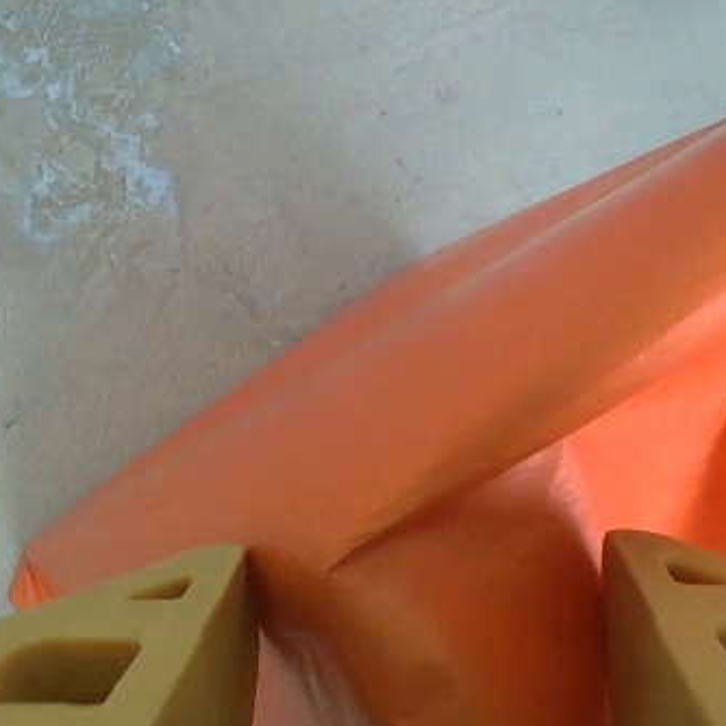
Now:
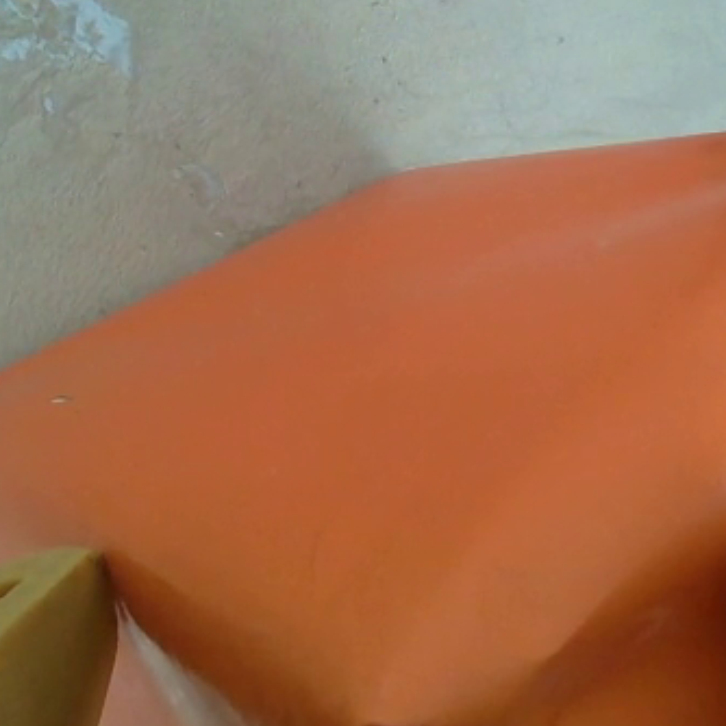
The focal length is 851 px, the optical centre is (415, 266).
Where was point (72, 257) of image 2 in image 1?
[152, 385]
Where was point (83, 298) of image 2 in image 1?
[167, 420]
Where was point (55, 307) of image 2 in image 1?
[143, 431]
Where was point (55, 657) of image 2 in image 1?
on the gripper
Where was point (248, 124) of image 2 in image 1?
[288, 241]
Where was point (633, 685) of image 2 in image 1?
moved
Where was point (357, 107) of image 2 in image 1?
[382, 208]
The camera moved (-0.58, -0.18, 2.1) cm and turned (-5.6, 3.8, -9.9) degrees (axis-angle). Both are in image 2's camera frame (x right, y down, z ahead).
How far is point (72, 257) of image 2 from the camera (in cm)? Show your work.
Match in image 1: (152, 385)
Lens distortion: small
With the camera's turn undone = (152, 385) rotated by (5.6, -3.8, 9.9) degrees = (81, 251)
Disparity in x = 81 - 72 = 9 px, too small to triangulate
Depth by eye ≈ 19.3 cm
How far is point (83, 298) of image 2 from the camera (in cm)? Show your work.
Match in image 1: (167, 420)
Lens distortion: small
With the camera's turn undone = (167, 420) rotated by (5.6, -3.8, 9.9) degrees = (92, 288)
Disparity in y = 288 - 298 = -10 px
Pixels from centre = 288 - 266 = 22 px
Depth = (focal length · move down - pixels from centre · move ahead) / disparity = (851 · (-0.18) - 22 · 2.1) / (-10) = (-153.18 - 46.2) / (-10) = -199.38 / (-10) = 19.9 cm
